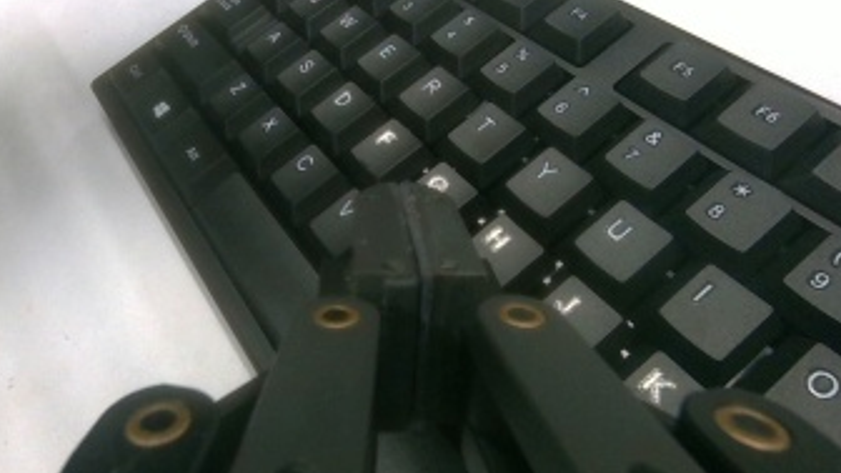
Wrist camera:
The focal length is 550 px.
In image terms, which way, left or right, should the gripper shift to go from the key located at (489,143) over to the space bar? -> left
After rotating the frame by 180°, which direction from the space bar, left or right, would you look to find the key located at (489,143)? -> left
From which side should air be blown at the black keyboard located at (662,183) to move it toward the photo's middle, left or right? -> right
